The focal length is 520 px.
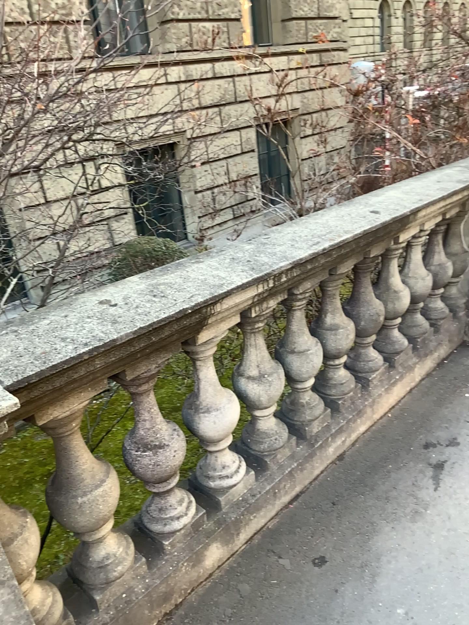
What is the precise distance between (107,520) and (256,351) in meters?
0.78

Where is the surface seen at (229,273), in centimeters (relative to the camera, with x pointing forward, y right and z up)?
(155, -1, 10)

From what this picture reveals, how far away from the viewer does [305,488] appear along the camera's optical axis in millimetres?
2158

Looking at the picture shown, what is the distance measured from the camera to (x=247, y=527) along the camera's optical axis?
1921 mm

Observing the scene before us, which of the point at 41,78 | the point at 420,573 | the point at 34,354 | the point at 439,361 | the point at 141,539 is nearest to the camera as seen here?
the point at 34,354

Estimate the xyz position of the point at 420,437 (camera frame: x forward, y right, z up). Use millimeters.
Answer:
(2410, 871, -613)

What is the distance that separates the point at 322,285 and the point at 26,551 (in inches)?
55.9

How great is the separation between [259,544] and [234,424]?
0.44m

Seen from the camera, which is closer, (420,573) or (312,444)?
(420,573)

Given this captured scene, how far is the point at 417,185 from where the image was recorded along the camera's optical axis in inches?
102

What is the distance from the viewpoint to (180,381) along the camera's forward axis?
2.80m

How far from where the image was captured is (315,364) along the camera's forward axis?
2.11m

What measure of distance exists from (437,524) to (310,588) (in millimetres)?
559

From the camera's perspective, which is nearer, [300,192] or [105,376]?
[105,376]

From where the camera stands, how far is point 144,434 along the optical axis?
1581mm

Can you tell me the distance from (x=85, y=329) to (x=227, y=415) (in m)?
0.74

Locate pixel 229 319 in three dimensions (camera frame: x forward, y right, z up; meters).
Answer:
(1.67, -0.01, -0.05)

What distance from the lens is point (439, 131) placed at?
3.95 meters

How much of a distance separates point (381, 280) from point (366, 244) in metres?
0.48

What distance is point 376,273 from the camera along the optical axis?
250 centimetres

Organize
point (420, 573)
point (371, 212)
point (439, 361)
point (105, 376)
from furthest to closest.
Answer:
point (439, 361) → point (371, 212) → point (420, 573) → point (105, 376)

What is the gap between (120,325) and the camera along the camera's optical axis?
1270 mm

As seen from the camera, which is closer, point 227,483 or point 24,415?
point 24,415
